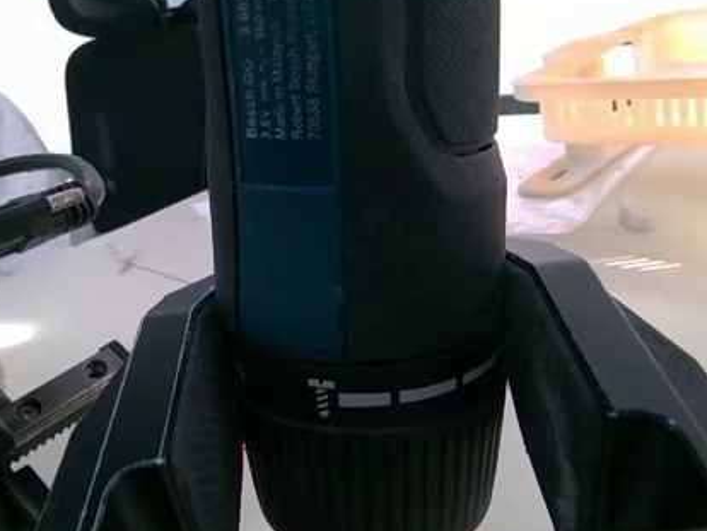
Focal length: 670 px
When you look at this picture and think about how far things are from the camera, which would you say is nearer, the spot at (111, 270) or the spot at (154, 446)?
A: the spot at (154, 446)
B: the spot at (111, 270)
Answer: A
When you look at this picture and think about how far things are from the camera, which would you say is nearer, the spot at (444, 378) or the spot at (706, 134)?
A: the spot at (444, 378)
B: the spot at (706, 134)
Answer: A
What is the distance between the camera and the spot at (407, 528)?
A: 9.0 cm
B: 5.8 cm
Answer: A
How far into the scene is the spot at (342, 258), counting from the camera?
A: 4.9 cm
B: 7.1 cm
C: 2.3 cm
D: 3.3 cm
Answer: B
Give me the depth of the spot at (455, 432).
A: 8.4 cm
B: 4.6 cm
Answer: A
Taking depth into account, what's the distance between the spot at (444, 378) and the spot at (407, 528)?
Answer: 2.4 cm.
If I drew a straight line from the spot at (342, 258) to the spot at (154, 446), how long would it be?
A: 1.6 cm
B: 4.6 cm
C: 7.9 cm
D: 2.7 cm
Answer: D
